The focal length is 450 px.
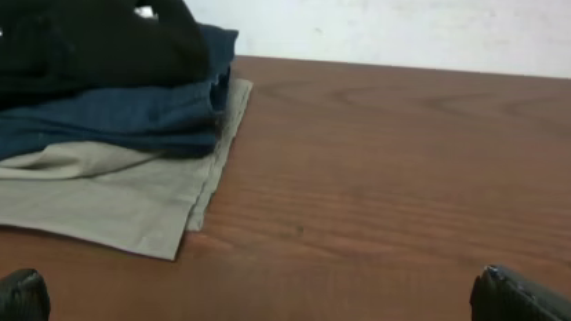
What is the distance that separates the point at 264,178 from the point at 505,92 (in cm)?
35.5

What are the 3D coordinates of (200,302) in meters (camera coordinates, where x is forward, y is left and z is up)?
(0.282, 0.053, -0.088)

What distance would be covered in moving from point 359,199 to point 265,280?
11.5cm

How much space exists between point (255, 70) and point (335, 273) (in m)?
0.33

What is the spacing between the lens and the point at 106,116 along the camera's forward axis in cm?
33.8

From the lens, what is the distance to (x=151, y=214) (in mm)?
325

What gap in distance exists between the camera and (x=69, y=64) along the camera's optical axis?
345 millimetres

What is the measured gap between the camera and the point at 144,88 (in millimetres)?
367

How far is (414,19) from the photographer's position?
56.9cm

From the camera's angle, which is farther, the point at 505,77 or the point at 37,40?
the point at 505,77

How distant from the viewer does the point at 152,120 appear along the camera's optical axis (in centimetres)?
34.2

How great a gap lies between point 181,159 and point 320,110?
0.17 meters

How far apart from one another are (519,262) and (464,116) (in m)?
0.21

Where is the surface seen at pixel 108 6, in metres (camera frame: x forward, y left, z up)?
(0.364, 0.150, 0.131)

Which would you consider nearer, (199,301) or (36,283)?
(36,283)

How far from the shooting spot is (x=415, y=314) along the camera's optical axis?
289 mm

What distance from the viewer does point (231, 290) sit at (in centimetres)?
29.2

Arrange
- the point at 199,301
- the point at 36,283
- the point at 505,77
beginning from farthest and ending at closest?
the point at 505,77, the point at 199,301, the point at 36,283

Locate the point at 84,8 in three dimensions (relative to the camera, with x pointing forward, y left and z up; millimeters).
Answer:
(359, 168, 127)

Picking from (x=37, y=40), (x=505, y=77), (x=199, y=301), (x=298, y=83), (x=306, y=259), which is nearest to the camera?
(x=199, y=301)

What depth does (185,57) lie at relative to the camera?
381mm

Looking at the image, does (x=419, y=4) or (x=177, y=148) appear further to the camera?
(x=419, y=4)
